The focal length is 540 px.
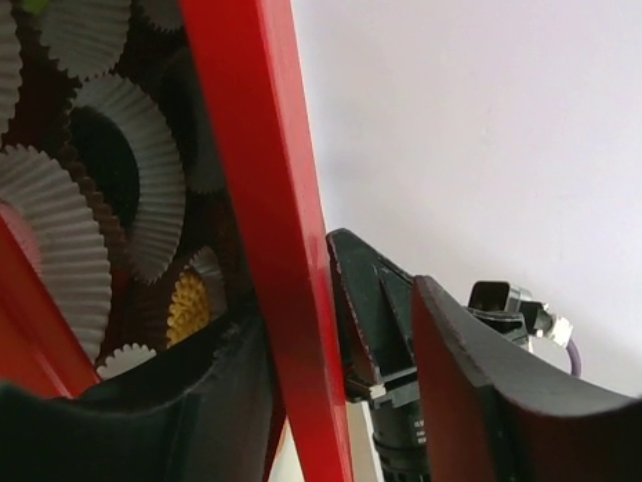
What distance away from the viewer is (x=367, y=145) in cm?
56.3

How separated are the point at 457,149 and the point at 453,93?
61mm

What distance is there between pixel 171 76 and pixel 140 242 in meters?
0.084

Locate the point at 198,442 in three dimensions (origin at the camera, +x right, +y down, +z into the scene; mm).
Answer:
(-17, 28, 77)

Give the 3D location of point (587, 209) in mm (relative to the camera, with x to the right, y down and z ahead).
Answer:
(280, -34, 554)

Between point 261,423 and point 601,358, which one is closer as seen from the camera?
point 261,423

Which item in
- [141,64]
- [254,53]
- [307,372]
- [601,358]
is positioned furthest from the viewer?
[601,358]

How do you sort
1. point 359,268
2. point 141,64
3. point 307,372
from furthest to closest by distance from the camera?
1. point 359,268
2. point 141,64
3. point 307,372

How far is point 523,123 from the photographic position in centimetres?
51.4

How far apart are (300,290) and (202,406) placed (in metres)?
0.041

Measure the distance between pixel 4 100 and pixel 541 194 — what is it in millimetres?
509

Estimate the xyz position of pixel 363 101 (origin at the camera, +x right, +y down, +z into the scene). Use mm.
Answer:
(42, -141, 535)

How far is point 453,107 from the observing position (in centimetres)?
51.9

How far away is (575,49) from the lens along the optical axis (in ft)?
1.521

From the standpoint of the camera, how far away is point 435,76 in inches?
19.91

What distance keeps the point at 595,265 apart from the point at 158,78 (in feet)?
1.730

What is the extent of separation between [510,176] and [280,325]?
48.3cm

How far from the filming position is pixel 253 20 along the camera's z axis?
8.2cm

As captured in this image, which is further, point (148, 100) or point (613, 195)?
point (613, 195)

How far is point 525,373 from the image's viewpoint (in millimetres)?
79

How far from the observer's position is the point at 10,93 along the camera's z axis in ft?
0.535

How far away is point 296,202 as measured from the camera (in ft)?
0.338

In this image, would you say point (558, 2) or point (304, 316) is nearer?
point (304, 316)
